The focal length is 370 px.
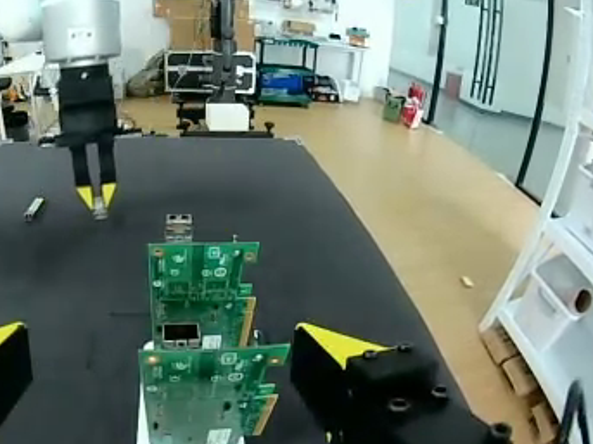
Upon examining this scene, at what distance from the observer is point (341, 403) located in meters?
0.082

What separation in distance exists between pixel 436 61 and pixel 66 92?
4.495 m

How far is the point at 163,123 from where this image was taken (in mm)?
2809

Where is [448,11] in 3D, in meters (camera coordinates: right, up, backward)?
(2.007, 2.317, -3.532)

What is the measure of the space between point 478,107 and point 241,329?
13.469ft

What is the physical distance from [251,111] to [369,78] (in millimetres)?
2153

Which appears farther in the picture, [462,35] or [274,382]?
[462,35]

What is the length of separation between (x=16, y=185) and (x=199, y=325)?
46.6 cm

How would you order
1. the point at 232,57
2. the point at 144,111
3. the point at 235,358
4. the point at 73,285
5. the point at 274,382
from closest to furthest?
1. the point at 235,358
2. the point at 274,382
3. the point at 73,285
4. the point at 232,57
5. the point at 144,111

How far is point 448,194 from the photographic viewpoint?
2571 mm

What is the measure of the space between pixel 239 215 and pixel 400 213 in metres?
1.851

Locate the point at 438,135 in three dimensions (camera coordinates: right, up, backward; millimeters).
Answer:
(1666, 911, -3860)

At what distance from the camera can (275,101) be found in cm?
376.3

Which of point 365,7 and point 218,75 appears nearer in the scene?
point 218,75

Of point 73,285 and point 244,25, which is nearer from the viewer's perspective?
point 73,285

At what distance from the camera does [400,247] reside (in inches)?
74.79

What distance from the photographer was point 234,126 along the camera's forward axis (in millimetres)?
2451

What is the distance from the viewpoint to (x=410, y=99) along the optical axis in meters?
3.889

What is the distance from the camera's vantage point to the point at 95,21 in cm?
31.3

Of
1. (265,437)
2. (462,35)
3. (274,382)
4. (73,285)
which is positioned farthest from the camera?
(462,35)

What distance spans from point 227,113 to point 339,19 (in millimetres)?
2594

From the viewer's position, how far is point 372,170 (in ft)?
8.819

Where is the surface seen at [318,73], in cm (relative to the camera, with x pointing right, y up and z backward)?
(36.0, 177.9, -422.8)
